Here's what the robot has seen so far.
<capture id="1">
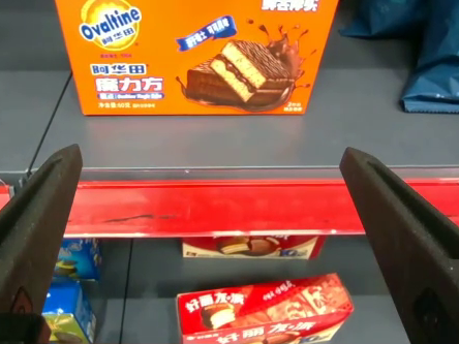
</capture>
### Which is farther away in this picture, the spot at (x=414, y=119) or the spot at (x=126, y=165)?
The spot at (x=414, y=119)

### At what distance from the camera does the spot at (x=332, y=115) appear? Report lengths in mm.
About 325 mm

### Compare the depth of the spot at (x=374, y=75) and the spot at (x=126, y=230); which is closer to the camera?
The spot at (x=126, y=230)

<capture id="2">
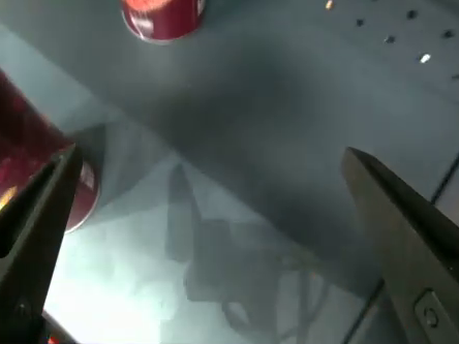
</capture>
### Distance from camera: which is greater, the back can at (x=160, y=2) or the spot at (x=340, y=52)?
The spot at (x=340, y=52)

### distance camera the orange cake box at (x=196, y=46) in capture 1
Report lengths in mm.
About 271 mm

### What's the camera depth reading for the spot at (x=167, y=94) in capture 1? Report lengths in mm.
About 295 mm

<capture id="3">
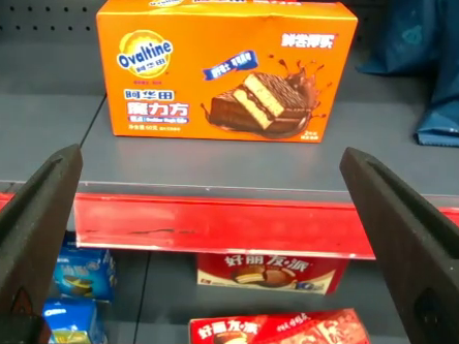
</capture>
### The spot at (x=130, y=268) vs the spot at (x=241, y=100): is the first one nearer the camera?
No

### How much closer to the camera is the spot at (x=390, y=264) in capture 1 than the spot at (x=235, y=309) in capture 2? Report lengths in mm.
137 mm

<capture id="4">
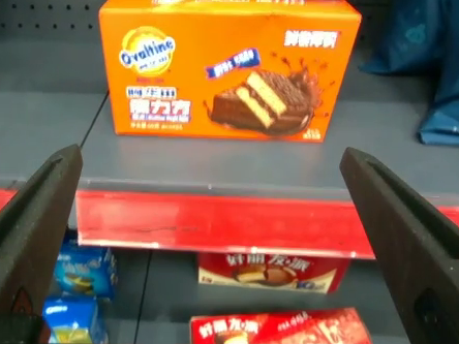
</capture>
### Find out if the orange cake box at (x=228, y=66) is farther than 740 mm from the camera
No

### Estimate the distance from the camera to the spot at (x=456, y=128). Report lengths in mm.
About 339 mm

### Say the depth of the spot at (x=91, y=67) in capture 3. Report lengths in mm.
About 444 mm

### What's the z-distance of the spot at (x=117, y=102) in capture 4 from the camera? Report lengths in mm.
About 307 mm

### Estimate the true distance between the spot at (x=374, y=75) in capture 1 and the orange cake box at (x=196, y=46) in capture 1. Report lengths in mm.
About 210 mm

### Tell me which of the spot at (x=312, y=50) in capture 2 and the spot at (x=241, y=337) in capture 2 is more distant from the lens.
The spot at (x=312, y=50) in capture 2

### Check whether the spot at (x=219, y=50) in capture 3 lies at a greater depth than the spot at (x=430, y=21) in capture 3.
No

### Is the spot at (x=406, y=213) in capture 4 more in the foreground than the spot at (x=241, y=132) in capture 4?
Yes

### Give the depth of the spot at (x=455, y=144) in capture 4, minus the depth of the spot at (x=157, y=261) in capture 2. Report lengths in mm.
103 mm

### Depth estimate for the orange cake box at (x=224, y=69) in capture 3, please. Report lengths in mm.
About 297 mm

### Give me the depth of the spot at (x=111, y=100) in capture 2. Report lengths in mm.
About 261 mm

